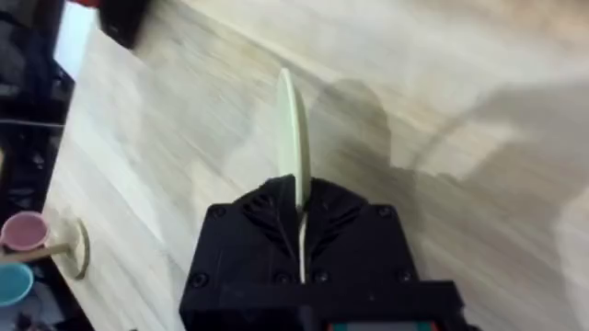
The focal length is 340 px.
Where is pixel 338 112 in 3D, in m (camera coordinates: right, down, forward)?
(0.034, -0.041, 0.289)

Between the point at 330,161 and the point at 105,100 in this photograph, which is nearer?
the point at 330,161

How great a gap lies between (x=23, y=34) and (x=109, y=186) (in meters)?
2.134

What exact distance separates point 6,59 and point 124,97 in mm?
2228

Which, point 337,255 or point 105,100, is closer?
point 337,255

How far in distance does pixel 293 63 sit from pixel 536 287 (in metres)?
0.253

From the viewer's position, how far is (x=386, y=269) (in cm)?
12.3

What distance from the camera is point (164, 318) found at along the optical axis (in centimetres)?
42.9

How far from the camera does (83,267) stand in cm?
52.8

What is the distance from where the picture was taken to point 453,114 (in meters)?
0.239

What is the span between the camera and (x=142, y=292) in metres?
0.454

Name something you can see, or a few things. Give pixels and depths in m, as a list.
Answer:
- cream-green plate [292, 129]: 0.180 m

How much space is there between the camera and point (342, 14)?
0.926 ft

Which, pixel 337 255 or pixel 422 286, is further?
pixel 337 255

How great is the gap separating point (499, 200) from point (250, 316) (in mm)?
194

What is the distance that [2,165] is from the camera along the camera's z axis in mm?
915

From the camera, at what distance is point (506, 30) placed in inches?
8.61

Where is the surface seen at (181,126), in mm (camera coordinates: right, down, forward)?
(-140, -41, 403)
